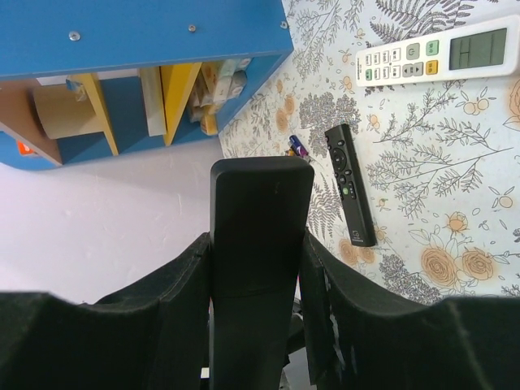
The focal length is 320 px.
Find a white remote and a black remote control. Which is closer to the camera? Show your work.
White remote: pixel (483, 49), depth ≈ 21.2 cm
Black remote control: pixel (340, 144), depth ≈ 38.3 cm
Comparison: 21.2 < 38.3
Answer: white remote
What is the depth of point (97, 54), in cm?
35.4
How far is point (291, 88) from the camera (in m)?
0.479
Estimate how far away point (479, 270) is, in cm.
27.2
